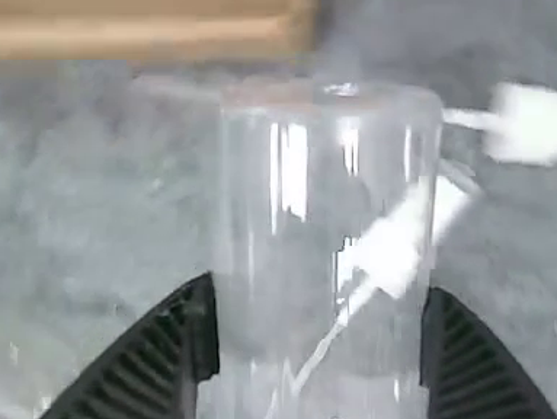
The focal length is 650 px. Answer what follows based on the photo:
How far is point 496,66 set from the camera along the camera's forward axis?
0.204m

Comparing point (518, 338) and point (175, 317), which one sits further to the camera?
point (518, 338)

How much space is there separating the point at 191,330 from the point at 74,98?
0.442 ft

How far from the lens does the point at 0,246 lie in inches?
9.29

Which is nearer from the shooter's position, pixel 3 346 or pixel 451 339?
pixel 451 339

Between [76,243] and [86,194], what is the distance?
0.018 m

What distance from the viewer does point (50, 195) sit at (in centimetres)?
23.2

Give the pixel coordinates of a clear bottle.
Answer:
[322,200]

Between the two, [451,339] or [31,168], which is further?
[31,168]

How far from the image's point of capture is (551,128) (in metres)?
0.185

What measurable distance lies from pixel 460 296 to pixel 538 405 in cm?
11.9

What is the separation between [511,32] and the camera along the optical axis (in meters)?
0.202

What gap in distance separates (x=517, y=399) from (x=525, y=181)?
123 millimetres

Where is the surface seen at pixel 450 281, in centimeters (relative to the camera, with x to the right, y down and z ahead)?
(5.7, 2.4, 21.4)

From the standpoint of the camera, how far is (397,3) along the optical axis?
0.207 meters

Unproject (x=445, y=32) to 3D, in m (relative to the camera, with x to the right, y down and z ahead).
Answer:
(0.053, -0.057, 0.206)

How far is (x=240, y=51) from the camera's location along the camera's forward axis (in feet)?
0.655

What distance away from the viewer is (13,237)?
23.5 centimetres
